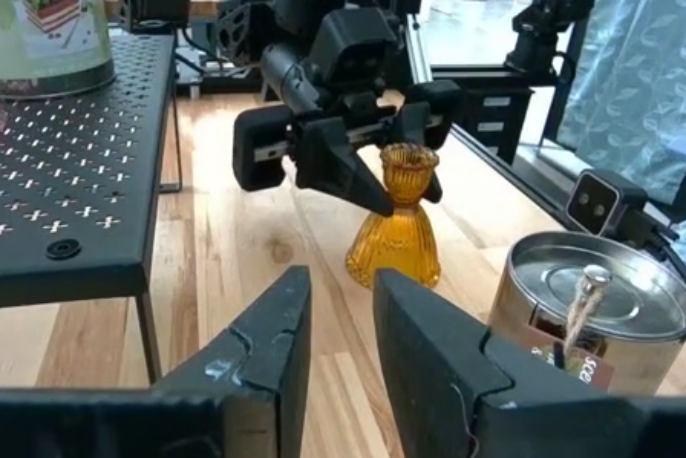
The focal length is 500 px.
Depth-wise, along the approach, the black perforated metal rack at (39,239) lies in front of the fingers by 4.3 cm.
